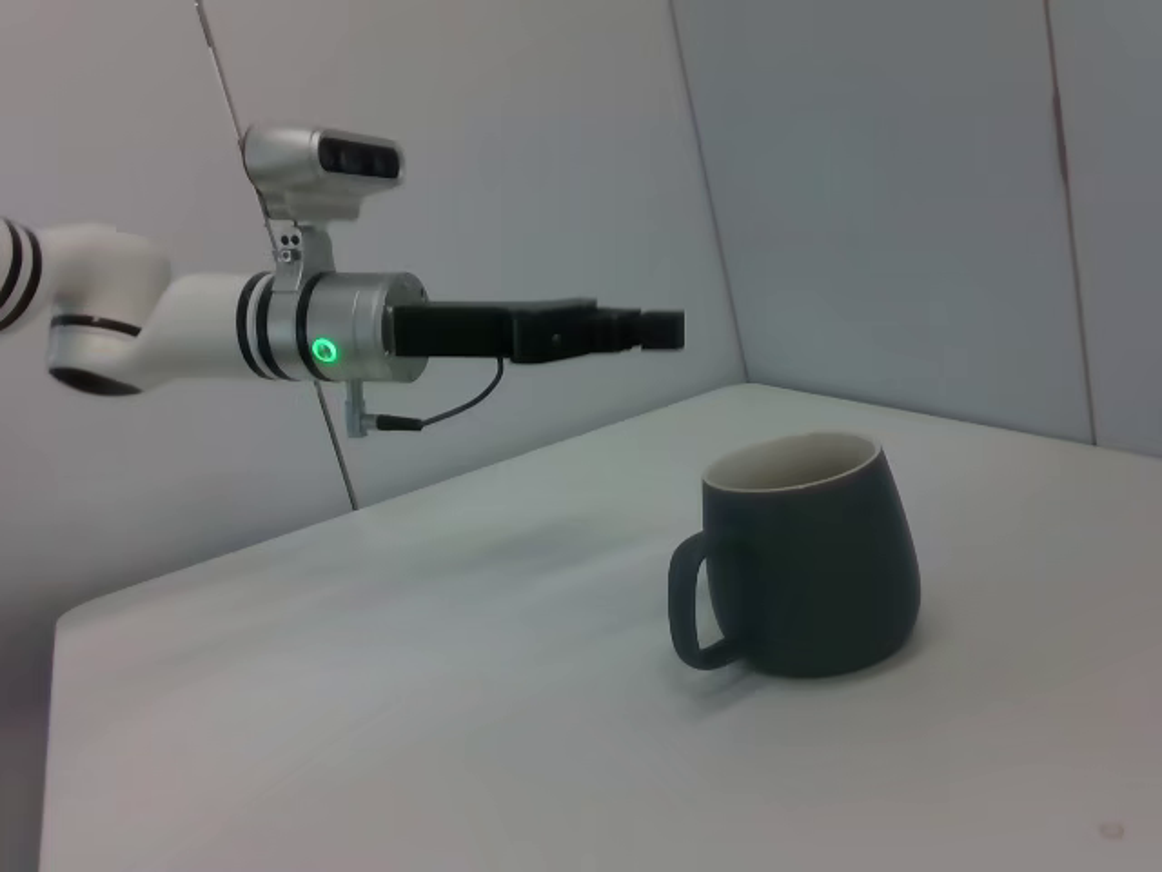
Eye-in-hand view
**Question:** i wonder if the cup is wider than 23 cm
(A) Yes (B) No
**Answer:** (B) No

